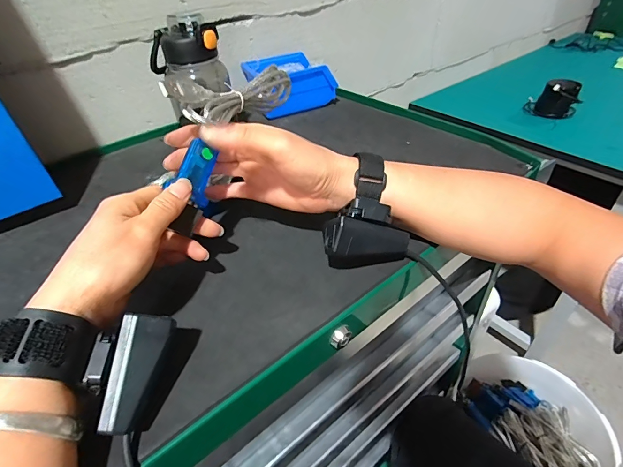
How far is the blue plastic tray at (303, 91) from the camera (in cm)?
63.1
